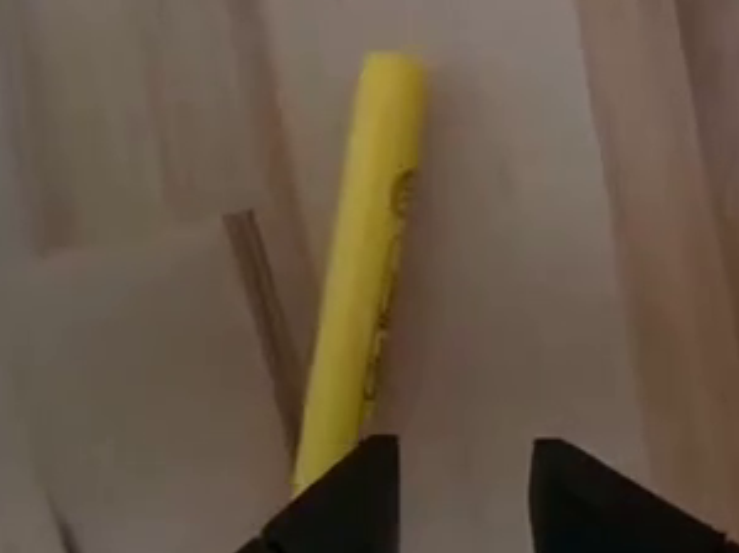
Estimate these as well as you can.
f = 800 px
1. So how far away from us is the point at (278, 527) in this picture?
A) 20.0 cm
B) 12.4 cm
C) 7.6 cm
C
2. the depth at the yellow stick at (362, 262)?
A) 36.5 cm
B) 66.9 cm
C) 20.0 cm
D) 10.9 cm
D
3. Can you tell how far the point at (715, 411) is from the camera?
A) 5.7 cm
B) 8.1 cm
C) 11.5 cm
D) 16.4 cm
C
